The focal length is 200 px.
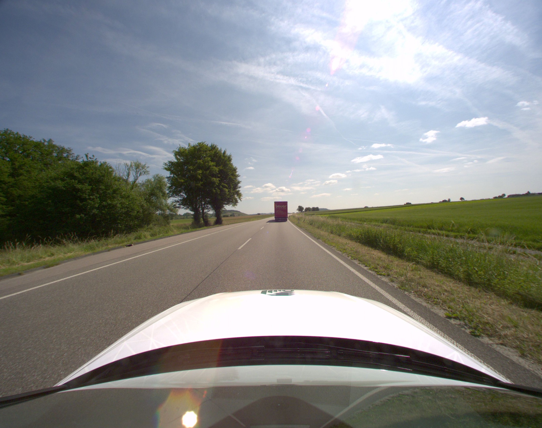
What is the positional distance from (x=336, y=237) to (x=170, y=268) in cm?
985

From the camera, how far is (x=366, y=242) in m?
10.2

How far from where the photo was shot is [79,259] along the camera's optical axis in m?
8.43

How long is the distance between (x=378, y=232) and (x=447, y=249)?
388 centimetres

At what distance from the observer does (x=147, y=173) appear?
36465mm

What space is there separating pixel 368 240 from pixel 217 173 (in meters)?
24.8

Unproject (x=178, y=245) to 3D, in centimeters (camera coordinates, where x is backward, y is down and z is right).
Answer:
(-1095, 175, -522)

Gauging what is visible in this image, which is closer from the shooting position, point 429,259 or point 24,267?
point 429,259

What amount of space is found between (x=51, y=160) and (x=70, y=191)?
32.4m

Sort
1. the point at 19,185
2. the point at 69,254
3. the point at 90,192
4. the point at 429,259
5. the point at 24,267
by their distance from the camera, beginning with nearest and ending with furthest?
1. the point at 429,259
2. the point at 24,267
3. the point at 69,254
4. the point at 90,192
5. the point at 19,185

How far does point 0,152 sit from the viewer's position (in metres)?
29.6

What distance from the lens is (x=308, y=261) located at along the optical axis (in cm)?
640

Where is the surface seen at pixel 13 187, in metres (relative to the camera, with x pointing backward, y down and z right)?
(-29.07, -3.56, -37.52)

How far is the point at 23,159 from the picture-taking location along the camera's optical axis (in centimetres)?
3421

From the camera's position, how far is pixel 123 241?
1422cm

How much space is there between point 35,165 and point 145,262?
157 ft

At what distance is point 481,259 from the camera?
15.4ft

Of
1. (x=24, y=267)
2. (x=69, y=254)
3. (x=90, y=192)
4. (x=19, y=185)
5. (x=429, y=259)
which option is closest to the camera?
(x=429, y=259)

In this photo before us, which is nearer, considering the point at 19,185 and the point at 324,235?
the point at 324,235

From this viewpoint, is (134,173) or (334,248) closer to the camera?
(334,248)

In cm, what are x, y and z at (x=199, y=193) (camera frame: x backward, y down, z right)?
(-2930, -281, -1093)

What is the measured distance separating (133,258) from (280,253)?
5.71 meters

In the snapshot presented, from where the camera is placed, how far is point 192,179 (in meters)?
28.2
